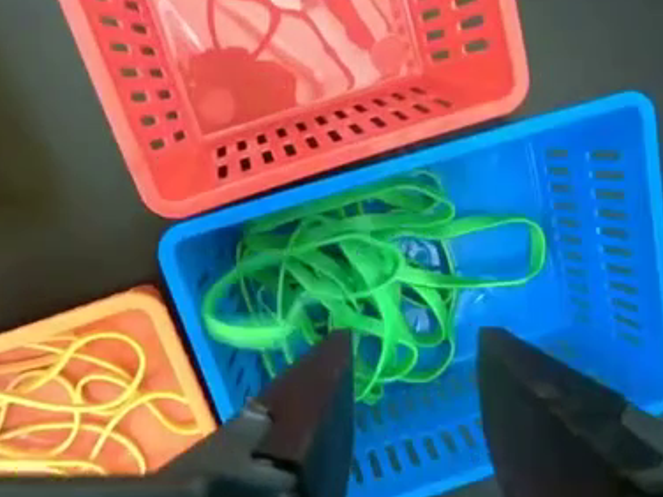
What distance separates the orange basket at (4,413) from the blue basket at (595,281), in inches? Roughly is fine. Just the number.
9

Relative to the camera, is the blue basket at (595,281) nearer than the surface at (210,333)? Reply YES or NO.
NO

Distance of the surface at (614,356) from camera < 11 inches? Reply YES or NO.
YES

